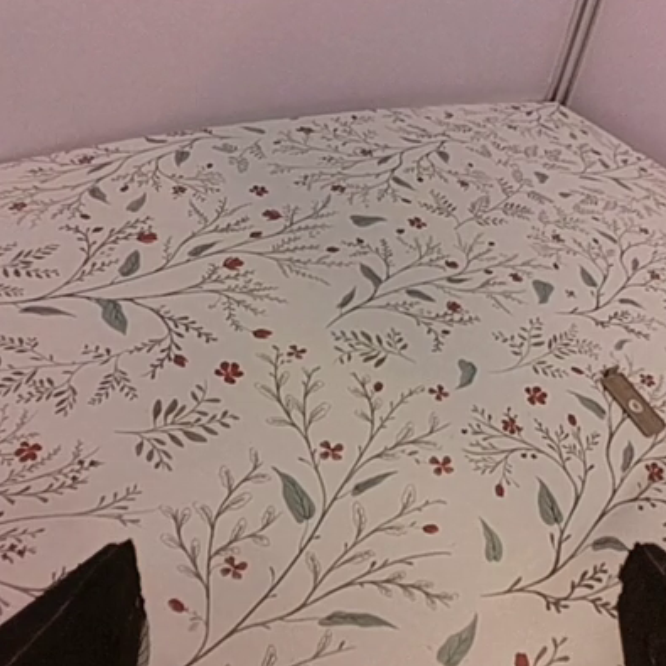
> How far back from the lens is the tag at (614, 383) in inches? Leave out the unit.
15.3
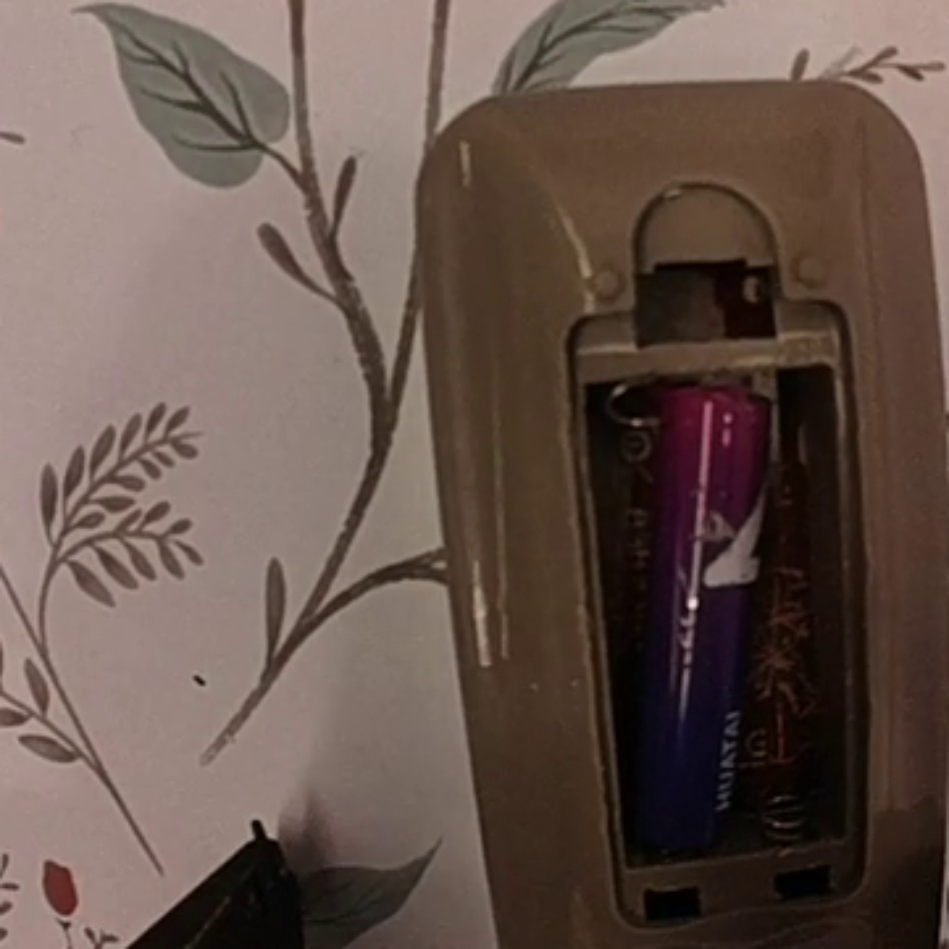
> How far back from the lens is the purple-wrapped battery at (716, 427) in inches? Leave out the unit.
3.0
